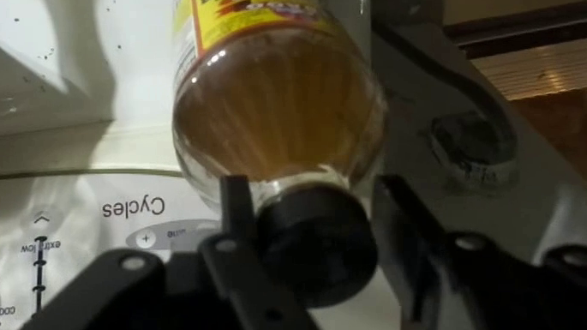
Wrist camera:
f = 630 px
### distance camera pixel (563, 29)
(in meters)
About 1.238 meters.

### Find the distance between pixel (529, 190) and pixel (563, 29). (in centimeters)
About 58.9 centimeters.

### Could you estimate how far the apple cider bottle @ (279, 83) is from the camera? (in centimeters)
About 18.6 centimeters.

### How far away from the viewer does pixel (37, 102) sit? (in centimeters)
About 32.3 centimeters.

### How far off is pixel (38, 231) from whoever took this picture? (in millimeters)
About 299 millimeters.

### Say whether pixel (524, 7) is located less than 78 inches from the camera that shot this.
Yes.

